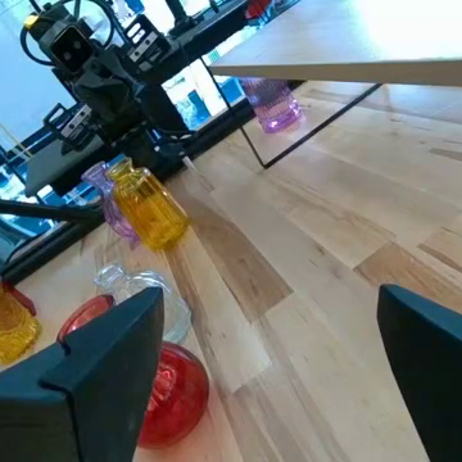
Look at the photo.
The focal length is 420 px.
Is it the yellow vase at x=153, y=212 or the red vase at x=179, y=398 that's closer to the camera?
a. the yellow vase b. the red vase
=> b. the red vase
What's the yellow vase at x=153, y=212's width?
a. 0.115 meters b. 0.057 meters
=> b. 0.057 meters
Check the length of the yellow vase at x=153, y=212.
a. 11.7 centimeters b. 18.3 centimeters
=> a. 11.7 centimeters
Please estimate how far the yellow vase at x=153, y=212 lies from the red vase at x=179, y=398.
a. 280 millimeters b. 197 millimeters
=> a. 280 millimeters
